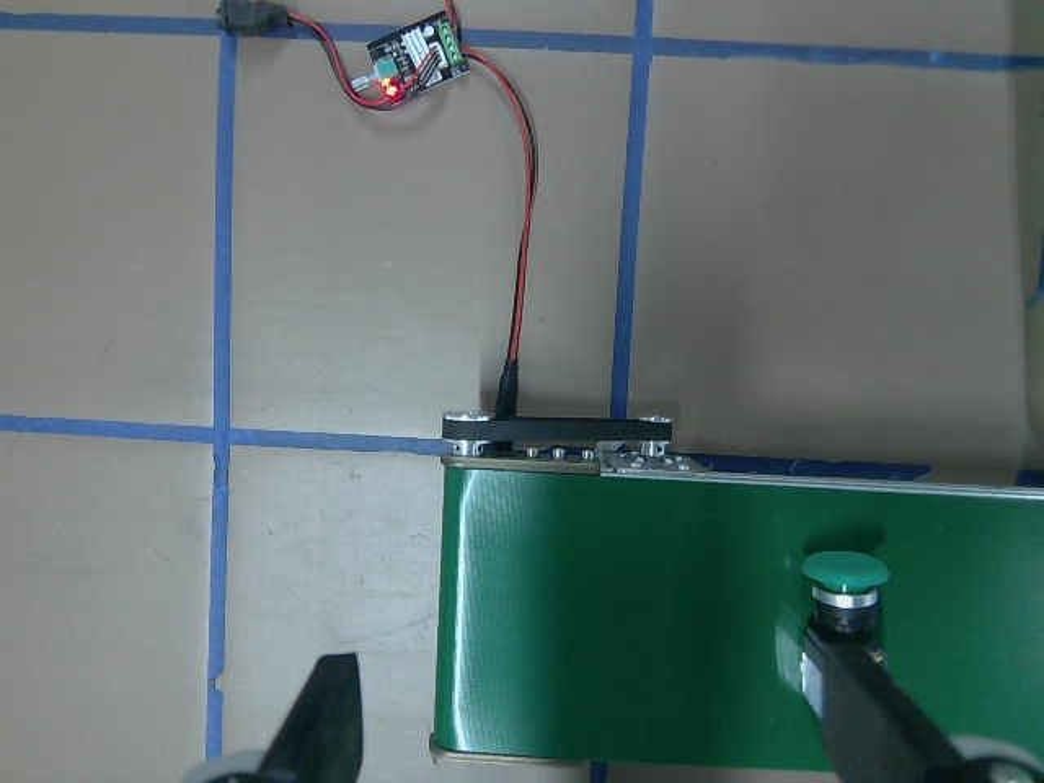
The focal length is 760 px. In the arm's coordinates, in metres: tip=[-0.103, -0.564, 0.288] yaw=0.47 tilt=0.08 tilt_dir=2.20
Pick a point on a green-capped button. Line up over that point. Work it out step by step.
Green-capped button: at (842, 571)
Going straight down, the gripper lands at: (560, 492)
Gap right in the picture ≈ 0.135 m
Gap up in the picture ≈ -0.038 m
Picture right, in the arm's axes = (cos(yaw), sin(yaw)) = (cos(0.47), sin(0.47)) = (0.892, 0.453)
Picture up, in the arm's axes = (-sin(yaw), cos(yaw)) = (-0.453, 0.892)
Move = gap right × picture right + gap up × picture up = 0.135 × (0.892, 0.453) + (-0.038) × (-0.453, 0.892) = (0.138, 0.027) m
New position = tip + move = (-0.103, -0.564) + (0.138, 0.027) = (0.035, -0.537) m
Distance to move = √(0.138² + 0.027²) = 0.141 m
Lined up before moving (within 0.02 m)? 0.141 ≥ 0.02, so no
